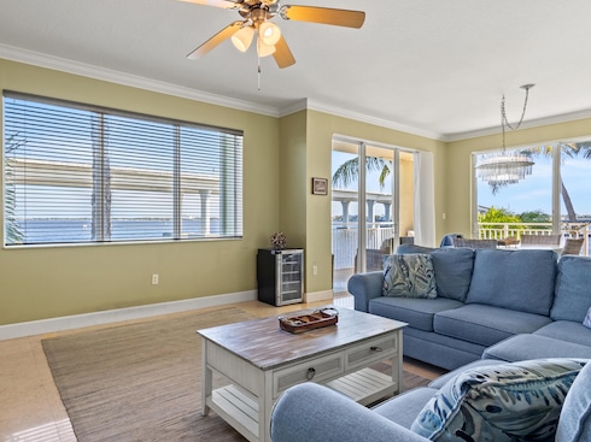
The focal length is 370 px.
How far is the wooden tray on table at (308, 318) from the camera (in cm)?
219.3
